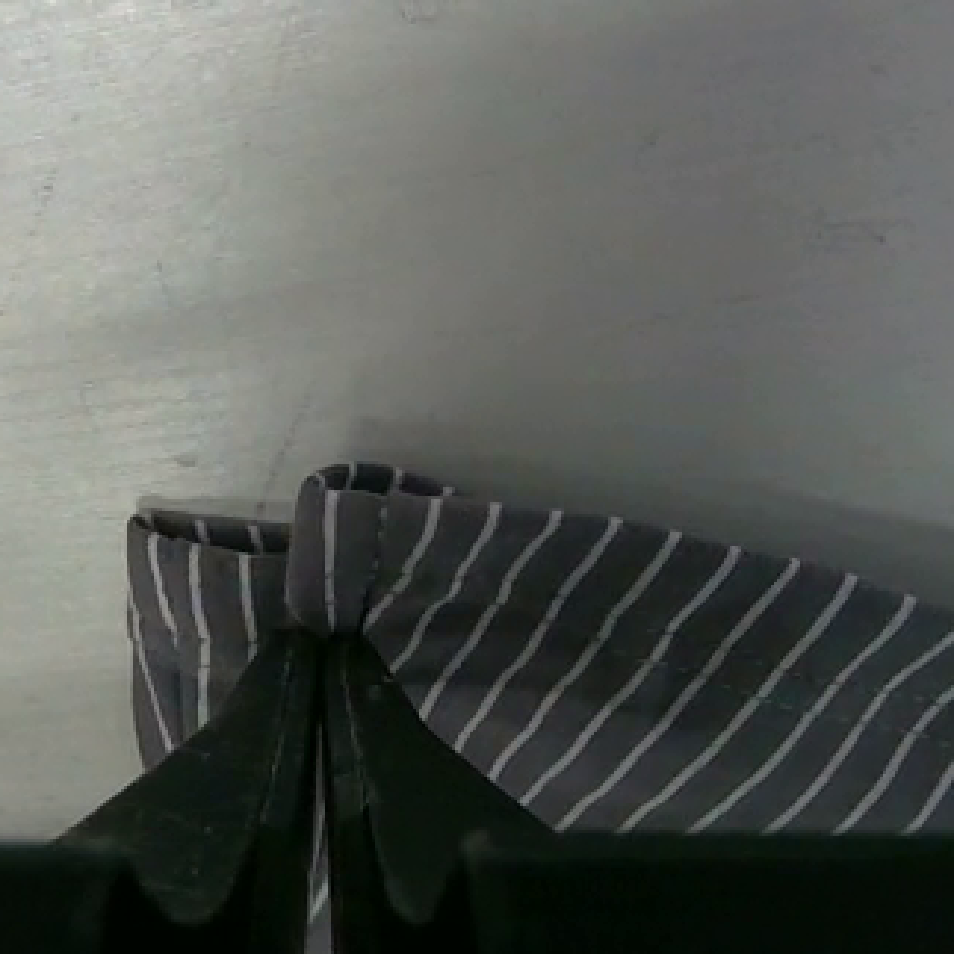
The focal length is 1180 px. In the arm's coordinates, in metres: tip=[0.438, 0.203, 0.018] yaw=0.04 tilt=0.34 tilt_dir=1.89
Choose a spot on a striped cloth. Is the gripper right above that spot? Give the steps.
Striped cloth: pixel (633, 674)
Where the gripper would land: (302, 617)
Offset right in the image ~ 0.044 m
Offset up in the image ~ -0.006 m
Image right, in the arm's axes = (cos(yaw), sin(yaw)) = (cos(0.04), sin(0.04)) = (0.999, 0.040)
Image up, in the arm's axes = (-sin(yaw), cos(yaw)) = (-0.040, 0.999)
Move = offset right * image right + offset up * image up = 0.044 * (0.999, 0.040) + (-0.006) * (-0.040, 0.999) = (0.044, -0.004) m
Target = tip + move = (0.438, 0.203) + (0.044, -0.004) = (0.482, 0.199) m
Length of the move = sqrt(0.044**2 + (-0.004)**2) = 0.044 m
Lined up (within 0.02 m)? 0.044 >= 0.02, so no
